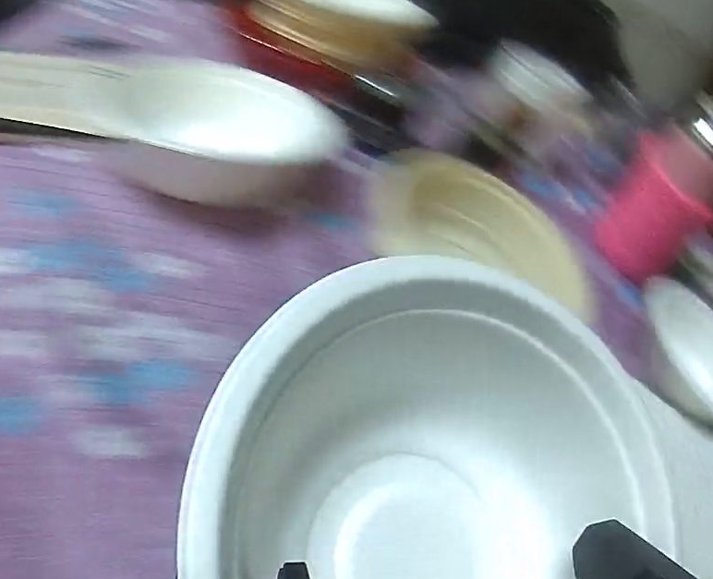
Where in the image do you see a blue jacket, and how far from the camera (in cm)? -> not in view
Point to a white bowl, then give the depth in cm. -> (221,131), 38.3cm
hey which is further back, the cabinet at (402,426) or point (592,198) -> cabinet not found
